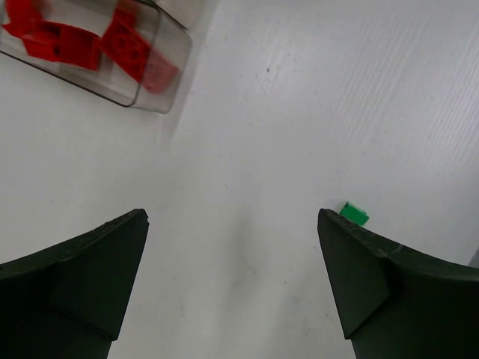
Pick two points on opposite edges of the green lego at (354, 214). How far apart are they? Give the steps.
Real size ≈ 2.2 cm
Edges: (342, 207), (366, 221)
Size in the image = √((366 - 342)² + (221 - 207)²) = 28 px
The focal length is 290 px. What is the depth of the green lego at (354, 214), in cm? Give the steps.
Distance = focal length · real size / size in the image = 290 · 2.2 / 28 = 22.8 cm
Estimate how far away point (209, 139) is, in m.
0.276
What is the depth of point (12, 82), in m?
0.323
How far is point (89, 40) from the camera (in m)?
0.262
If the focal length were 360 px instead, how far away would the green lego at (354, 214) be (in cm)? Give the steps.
Distance = focal length · real size / size in the image = 360 · 2.2 / 28 = 28.3 cm
